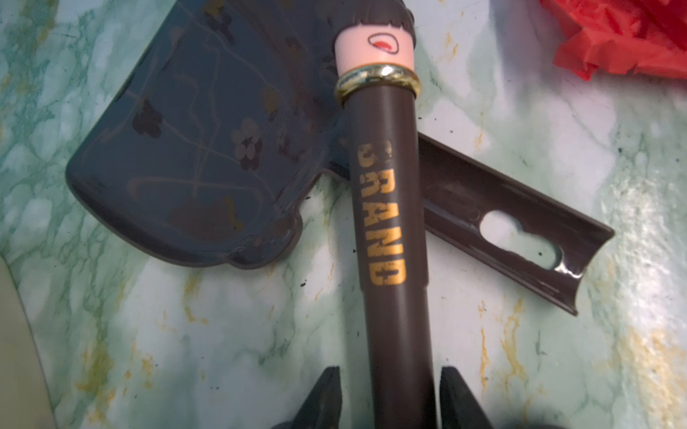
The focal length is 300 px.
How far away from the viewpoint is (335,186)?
0.134 meters

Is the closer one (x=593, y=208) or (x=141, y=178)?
(x=593, y=208)

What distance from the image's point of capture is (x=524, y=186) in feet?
0.314

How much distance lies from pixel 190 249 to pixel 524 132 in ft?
0.488

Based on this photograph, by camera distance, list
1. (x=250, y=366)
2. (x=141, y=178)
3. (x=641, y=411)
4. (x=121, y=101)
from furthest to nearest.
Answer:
(x=121, y=101) → (x=141, y=178) → (x=250, y=366) → (x=641, y=411)

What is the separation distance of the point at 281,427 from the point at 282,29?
0.168 m

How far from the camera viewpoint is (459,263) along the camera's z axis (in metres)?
0.111

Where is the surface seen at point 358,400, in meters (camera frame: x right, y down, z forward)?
(0.007, 0.067, 0.115)

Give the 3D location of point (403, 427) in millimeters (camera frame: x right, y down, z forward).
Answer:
(18, 58, 85)

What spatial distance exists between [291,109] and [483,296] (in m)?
0.115

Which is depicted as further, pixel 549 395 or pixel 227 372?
pixel 227 372

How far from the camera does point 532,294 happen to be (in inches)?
3.94

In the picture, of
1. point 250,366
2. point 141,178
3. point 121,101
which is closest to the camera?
point 250,366

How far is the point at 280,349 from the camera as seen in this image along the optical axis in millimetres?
129

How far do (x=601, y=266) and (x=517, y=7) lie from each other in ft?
0.354

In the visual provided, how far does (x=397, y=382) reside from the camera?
3.37 inches

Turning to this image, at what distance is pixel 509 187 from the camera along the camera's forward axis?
0.100 meters

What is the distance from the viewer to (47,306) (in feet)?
0.579

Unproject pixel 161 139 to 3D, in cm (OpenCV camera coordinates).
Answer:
(-9.2, -3.6, 16.8)

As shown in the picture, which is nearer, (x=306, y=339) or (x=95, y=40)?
(x=306, y=339)

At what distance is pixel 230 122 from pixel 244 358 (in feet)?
0.339

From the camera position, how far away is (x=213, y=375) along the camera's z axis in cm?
13.8

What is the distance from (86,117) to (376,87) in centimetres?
18.9
